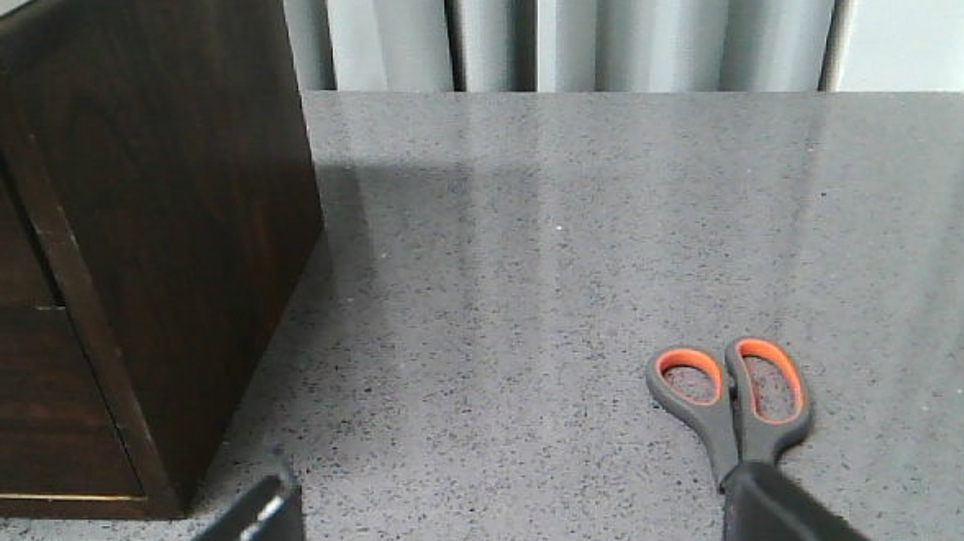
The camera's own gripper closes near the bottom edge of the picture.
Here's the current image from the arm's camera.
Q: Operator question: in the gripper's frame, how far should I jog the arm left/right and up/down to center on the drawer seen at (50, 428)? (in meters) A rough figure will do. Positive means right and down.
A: [-0.18, 0.08]
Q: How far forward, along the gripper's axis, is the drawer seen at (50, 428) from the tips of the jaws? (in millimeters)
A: 180
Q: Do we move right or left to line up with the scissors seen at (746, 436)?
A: right
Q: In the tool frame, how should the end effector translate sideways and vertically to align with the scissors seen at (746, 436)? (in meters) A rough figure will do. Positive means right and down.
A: [0.11, 0.11]
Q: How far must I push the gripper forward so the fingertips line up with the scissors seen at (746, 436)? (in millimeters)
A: 221
